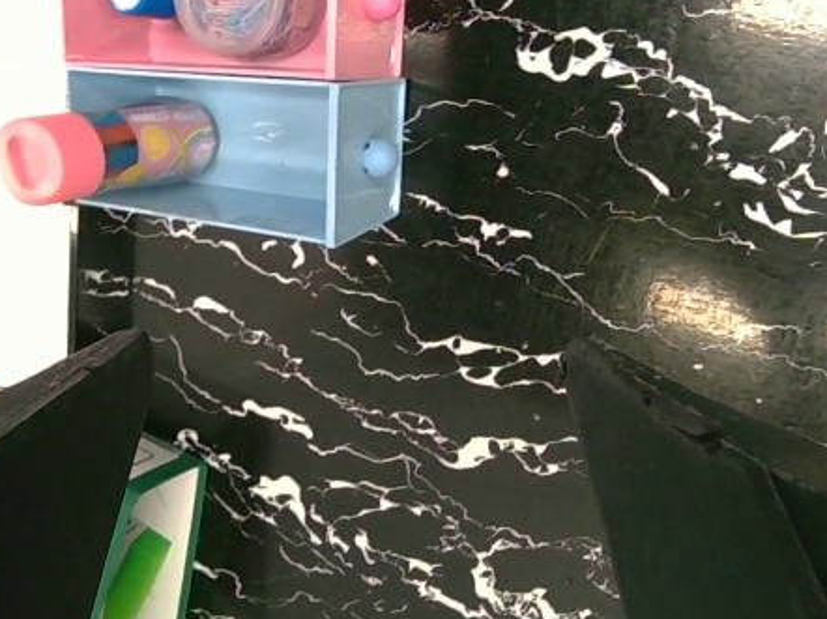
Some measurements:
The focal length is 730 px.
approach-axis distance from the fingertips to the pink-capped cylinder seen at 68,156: 16.7 centimeters
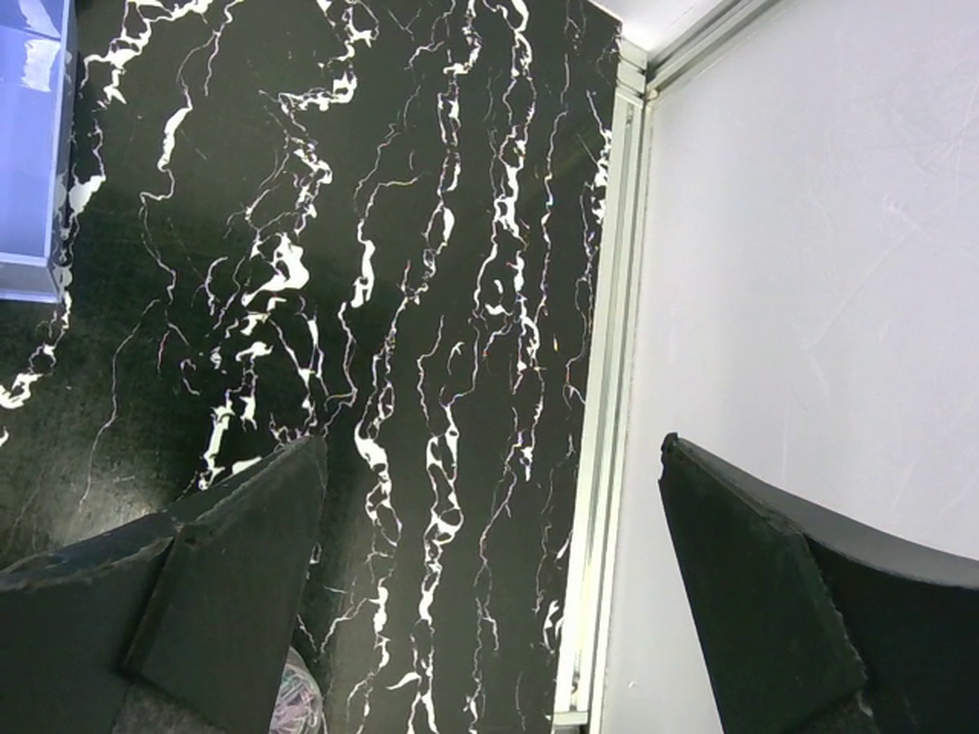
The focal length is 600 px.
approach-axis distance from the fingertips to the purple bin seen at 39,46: 30.0 centimeters
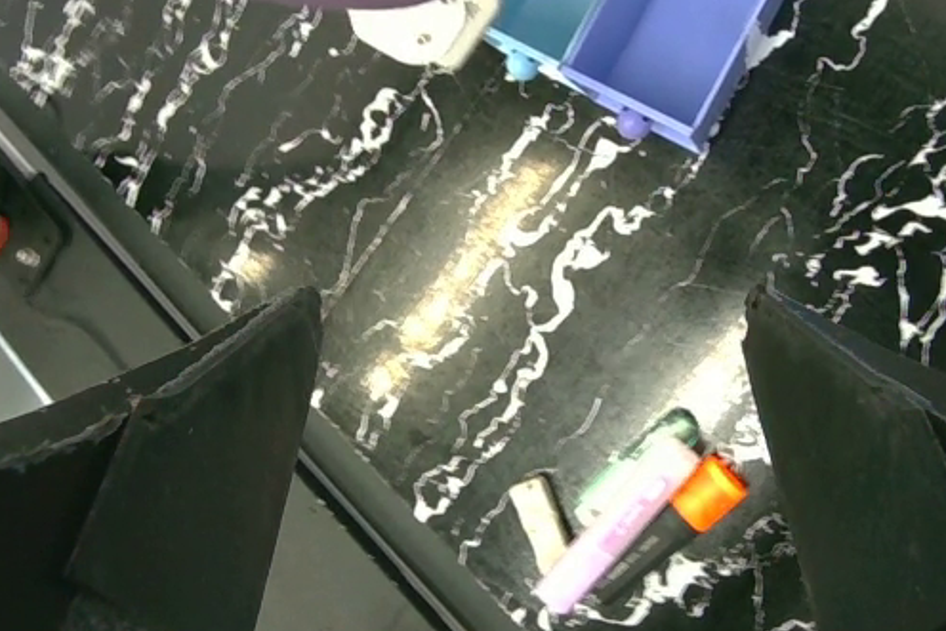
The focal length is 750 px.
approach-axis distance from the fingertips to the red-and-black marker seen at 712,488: 6.0 centimeters
